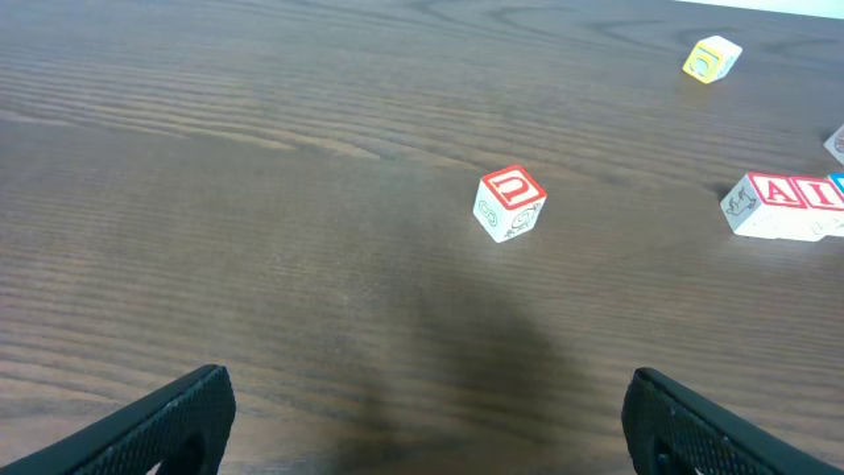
Prompt: If the fingers spread to 5.3 cm, is the block seen at (511, 197) too wide for them?
Response: No.

Prompt: If the block seen at (511, 197) stays put, which way does the red-faced cube seen at (819, 190) go to reach it, right or left?
Response: Left.

